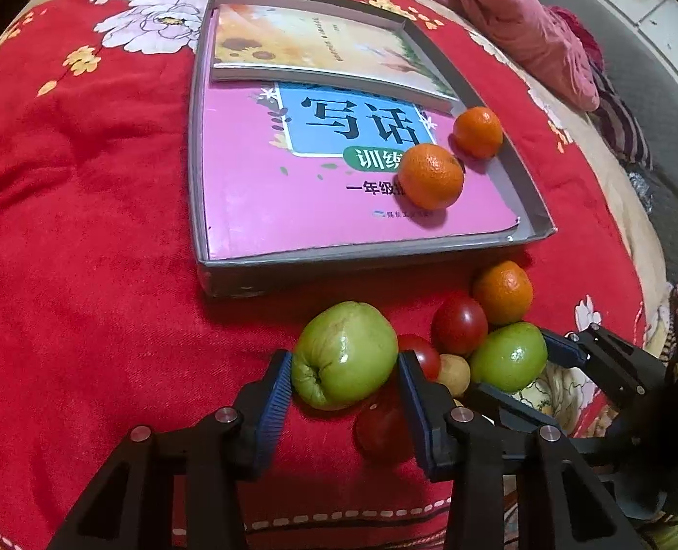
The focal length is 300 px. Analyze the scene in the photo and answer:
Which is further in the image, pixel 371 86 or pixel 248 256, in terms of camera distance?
pixel 371 86

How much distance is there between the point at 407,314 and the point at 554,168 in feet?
1.030

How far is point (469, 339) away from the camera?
140mm

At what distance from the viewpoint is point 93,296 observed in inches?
3.59

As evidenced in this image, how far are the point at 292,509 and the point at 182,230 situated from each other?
129mm

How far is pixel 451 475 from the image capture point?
62 millimetres

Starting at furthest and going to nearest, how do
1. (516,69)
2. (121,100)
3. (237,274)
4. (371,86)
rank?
(516,69) > (371,86) > (121,100) > (237,274)

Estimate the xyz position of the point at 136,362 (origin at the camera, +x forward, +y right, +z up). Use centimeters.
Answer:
(9.1, -7.7, -3.3)

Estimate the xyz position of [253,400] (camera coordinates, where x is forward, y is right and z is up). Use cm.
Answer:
(8.5, -2.7, -3.9)

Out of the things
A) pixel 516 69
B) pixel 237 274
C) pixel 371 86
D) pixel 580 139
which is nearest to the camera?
pixel 237 274

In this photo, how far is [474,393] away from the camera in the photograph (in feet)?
0.439

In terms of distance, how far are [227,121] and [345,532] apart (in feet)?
0.718

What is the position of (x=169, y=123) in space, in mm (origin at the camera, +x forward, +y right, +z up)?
(131, -95, 84)

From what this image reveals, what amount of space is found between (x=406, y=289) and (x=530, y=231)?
126 mm

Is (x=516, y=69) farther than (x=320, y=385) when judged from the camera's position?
Yes

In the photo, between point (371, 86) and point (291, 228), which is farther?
point (371, 86)

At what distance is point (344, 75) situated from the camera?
0.576ft

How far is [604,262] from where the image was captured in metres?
0.266

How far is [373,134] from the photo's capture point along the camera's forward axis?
179 mm

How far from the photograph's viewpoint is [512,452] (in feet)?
0.197

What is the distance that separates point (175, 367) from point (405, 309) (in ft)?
0.358

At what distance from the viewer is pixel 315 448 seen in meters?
0.110
